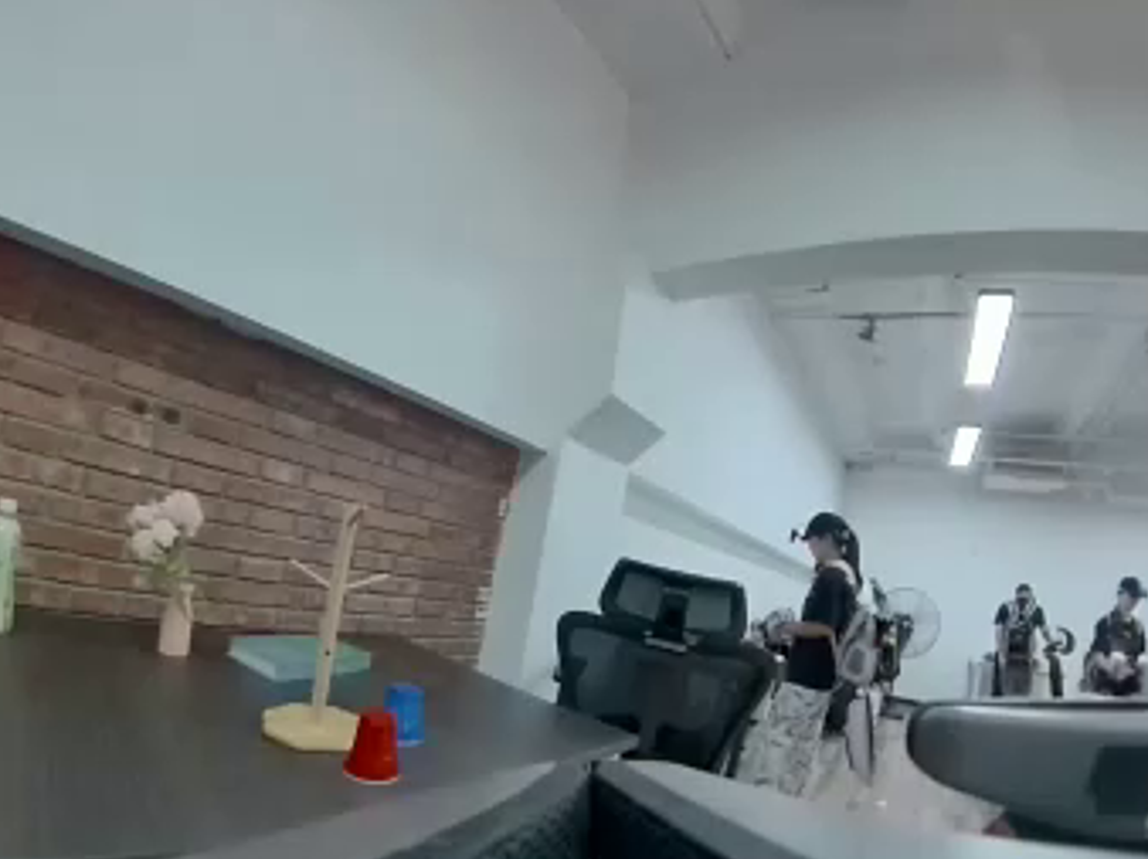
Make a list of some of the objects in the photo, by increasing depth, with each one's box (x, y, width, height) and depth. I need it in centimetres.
- red cup: [343, 710, 54, 74]; 57.5 cm
- blue cup: [384, 682, 41, 65]; 72.3 cm
- flower vase: [160, 587, 34, 72]; 78.6 cm
- teal book: [228, 635, 142, 47]; 86.1 cm
- black office chair: [557, 560, 217, 214]; 113.3 cm

